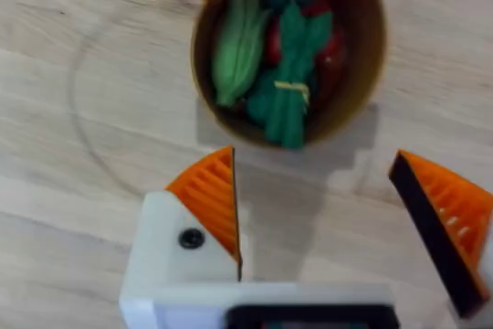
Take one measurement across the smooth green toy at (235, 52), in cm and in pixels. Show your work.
True size ≈ 4.0 cm
Opposite edges: (214, 48), (260, 57)
Size in the image = sqrt((260 - 214)^2 + (57 - 48)^2) = 47 px
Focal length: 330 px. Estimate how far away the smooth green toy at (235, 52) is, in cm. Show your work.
Distance from the camera = focal length * true size / size in the image = 330 * 4.0 / 47 = 28.1 cm
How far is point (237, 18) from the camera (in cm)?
27.9
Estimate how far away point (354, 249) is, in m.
0.385
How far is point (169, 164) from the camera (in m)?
0.376
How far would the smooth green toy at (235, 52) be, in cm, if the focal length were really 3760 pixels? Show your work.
Distance from the camera = focal length * true size / size in the image = 3760 * 4.0 / 47 = 320.0 cm
